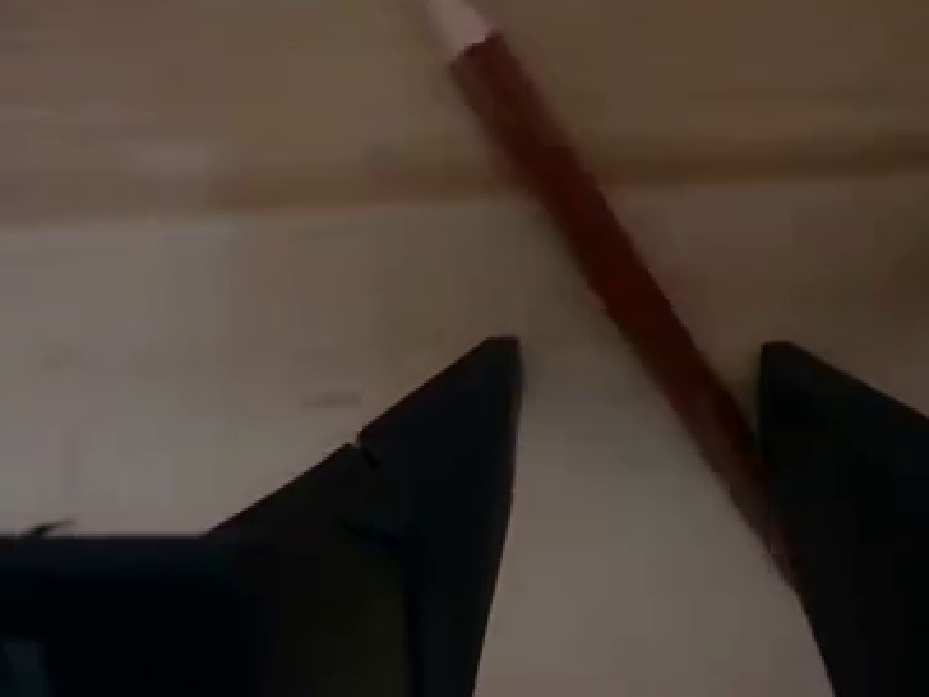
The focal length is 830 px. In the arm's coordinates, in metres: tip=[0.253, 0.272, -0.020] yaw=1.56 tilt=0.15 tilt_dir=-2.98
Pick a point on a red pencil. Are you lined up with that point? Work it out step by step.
Red pencil: at (567, 215)
Spot straight below the gripper: (648, 389)
Gap right in the image ≈ -0.010 m
Gap up in the image ≈ 0.024 m
Image right, in the arm's axes = (cos(yaw), sin(yaw)) = (cos(1.56), sin(1.56)) = (0.011, 1.000)
Image up, in the arm's axes = (-sin(yaw), cos(yaw)) = (-1.000, 0.011)
Move = gap right × image right + gap up × image up = -0.010 × (0.011, 1.000) + 0.024 × (-1.000, 0.011) = (-0.024, -0.010) m
Goal = tip + move = (0.253, 0.272) + (-0.024, -0.010) = (0.229, 0.262) m
Distance to move = √((-0.024)² + (-0.010)²) = 0.026 m
Lined up (within 0.02 m)? 0.026 ≥ 0.02, so no
